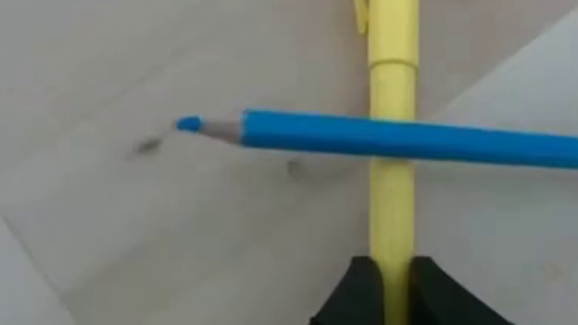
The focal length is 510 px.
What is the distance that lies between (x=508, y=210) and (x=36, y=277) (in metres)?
0.11

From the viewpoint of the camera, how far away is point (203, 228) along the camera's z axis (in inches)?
4.74

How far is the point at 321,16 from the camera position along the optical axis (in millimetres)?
132

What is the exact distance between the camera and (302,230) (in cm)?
12.0

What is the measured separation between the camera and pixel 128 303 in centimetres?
11.7

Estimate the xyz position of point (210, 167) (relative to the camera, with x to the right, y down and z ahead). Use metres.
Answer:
(-0.018, 0.001, 0.124)

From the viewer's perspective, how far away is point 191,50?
0.425ft

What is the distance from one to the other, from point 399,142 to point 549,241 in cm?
5.3

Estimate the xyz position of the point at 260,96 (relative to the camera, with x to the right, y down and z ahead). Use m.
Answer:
(-0.007, -0.016, 0.127)

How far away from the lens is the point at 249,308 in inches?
4.59

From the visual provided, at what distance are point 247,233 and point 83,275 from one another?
3.7 centimetres

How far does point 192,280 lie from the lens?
0.12m

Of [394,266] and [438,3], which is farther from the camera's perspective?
[438,3]

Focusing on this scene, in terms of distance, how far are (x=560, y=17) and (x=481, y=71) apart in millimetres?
28

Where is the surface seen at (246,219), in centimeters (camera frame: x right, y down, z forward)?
(-1.0, 1.4, 12.1)

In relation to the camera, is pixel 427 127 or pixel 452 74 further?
pixel 452 74

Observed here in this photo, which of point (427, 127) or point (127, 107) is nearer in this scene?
point (427, 127)

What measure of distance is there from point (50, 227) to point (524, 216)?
11.3 centimetres

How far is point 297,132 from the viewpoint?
3.91 inches

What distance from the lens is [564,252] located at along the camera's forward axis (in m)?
0.12

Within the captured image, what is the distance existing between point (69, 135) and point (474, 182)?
0.10 metres
